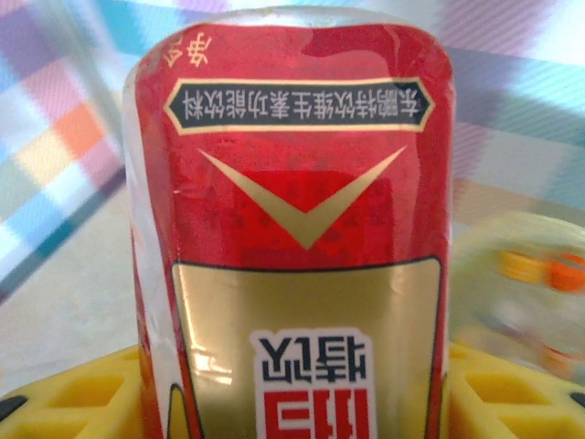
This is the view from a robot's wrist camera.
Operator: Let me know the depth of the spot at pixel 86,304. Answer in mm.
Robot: About 607 millimetres
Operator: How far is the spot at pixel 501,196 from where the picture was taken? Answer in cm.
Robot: About 48.8 centimetres
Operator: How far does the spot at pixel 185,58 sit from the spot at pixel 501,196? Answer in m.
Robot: About 0.528 metres
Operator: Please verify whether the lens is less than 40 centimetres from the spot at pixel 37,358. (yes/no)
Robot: No
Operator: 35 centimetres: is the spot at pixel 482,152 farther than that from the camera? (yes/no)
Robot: Yes
